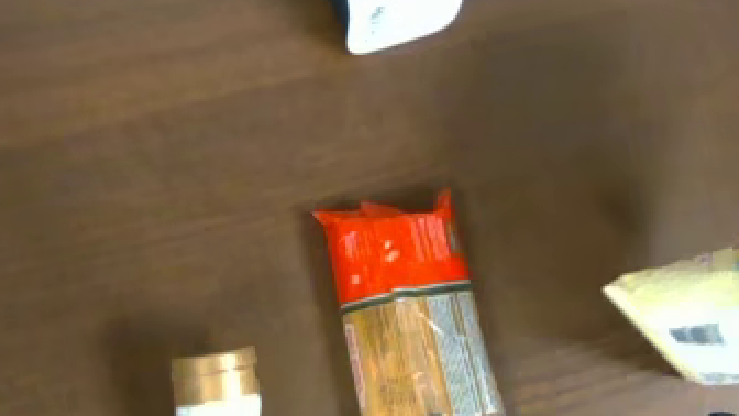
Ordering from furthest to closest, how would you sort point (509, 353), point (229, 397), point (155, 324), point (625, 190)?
point (625, 190) > point (509, 353) > point (155, 324) > point (229, 397)

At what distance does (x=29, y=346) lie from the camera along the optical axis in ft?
1.39

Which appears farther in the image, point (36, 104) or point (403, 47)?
point (403, 47)

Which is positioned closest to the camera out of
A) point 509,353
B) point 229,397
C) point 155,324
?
point 229,397

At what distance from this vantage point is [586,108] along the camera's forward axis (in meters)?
0.54

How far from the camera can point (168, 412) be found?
1.401 feet

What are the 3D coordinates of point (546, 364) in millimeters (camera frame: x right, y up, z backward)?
(118, -104, -479)

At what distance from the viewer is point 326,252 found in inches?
18.68

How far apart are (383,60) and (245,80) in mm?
102

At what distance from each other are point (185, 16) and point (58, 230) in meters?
0.17

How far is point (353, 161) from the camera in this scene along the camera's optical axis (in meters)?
0.50

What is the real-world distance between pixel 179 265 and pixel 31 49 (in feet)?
0.60

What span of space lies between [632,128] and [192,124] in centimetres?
32.5

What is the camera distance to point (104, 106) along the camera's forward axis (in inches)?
18.70

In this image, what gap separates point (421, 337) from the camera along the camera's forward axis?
429 millimetres

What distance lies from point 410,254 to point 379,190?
0.217 ft

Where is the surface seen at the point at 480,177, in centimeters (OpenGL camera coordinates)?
(7.8, 2.2, -51.0)

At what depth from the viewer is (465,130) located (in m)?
0.52

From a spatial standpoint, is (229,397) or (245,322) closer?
(229,397)

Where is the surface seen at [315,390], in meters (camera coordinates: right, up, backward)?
(-0.034, -0.114, -0.447)

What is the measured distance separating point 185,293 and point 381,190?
148mm

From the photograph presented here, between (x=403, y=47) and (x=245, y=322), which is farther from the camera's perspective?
(x=403, y=47)

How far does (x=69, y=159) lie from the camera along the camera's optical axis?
1.511ft
